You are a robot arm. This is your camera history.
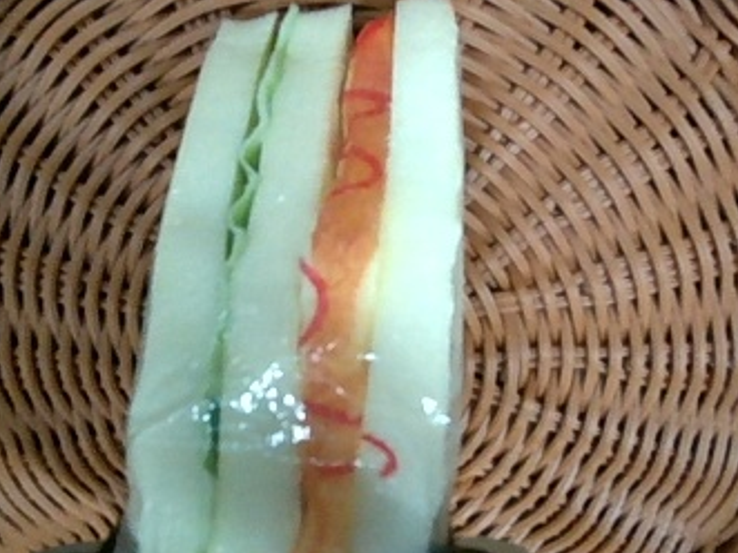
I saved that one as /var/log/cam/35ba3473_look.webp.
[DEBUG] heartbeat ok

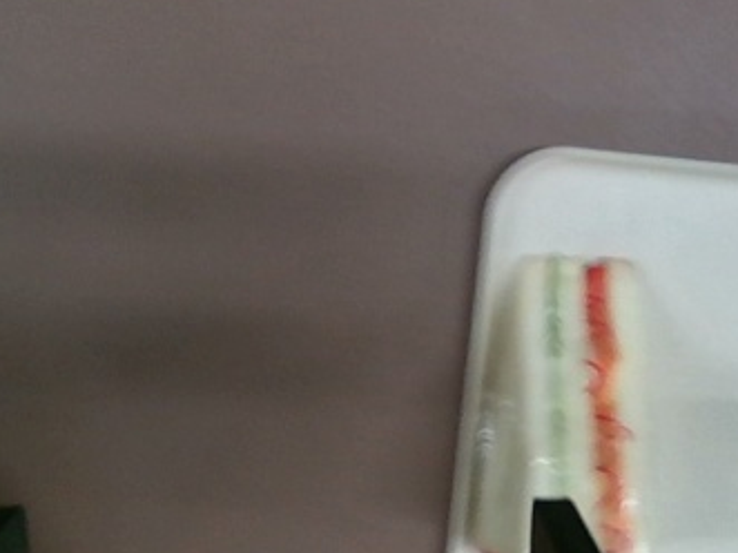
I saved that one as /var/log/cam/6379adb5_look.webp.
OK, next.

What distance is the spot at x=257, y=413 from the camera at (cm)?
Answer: That's 40.7 centimetres.
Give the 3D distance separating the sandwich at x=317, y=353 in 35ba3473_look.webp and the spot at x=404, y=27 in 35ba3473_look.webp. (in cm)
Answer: Roughly 6.7 centimetres.
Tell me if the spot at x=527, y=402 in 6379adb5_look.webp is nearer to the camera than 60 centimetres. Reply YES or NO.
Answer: YES
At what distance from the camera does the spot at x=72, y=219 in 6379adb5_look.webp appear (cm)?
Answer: It's 39.4 centimetres away.
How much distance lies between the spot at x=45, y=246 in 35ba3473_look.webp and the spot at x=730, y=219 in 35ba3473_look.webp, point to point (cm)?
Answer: Straight line: 15.5 centimetres.
